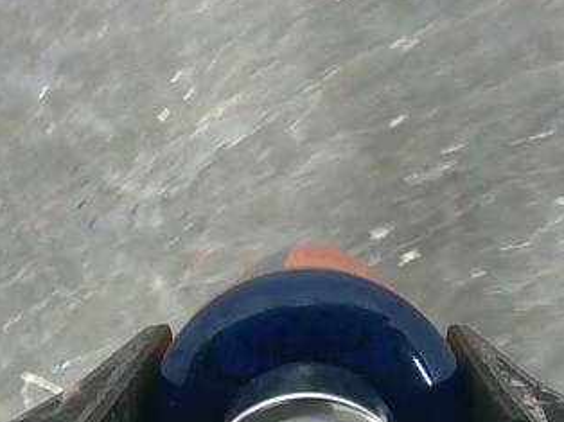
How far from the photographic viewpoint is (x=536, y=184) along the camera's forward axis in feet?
1.495

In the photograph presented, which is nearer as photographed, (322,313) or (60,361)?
(322,313)

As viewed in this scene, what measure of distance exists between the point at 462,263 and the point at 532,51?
15.2 centimetres

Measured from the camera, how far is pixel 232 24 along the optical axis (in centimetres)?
47.2

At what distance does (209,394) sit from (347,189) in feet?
1.158

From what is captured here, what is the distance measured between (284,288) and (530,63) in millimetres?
407

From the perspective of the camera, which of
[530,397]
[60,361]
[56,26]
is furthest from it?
[56,26]

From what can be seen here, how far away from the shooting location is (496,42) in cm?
46.9

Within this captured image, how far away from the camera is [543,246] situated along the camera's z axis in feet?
1.475

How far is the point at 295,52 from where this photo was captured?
1.539 feet

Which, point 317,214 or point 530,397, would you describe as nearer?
point 530,397

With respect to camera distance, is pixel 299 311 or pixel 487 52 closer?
pixel 299 311

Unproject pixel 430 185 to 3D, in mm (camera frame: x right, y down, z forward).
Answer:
(97, -16, 456)

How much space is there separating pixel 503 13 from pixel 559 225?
0.148 m

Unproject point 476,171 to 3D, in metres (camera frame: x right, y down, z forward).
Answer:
(0.128, -0.026, 0.457)

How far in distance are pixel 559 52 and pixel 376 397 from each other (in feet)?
1.398

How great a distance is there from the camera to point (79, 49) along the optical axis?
47.1 cm

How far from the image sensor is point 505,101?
1.520 ft

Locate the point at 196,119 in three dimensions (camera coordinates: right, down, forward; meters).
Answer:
(-0.055, -0.059, 0.463)

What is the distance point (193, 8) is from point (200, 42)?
0.078 feet

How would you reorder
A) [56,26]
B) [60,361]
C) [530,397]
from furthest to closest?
[56,26], [60,361], [530,397]

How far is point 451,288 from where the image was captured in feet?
1.466

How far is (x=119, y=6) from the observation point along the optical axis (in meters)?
0.474
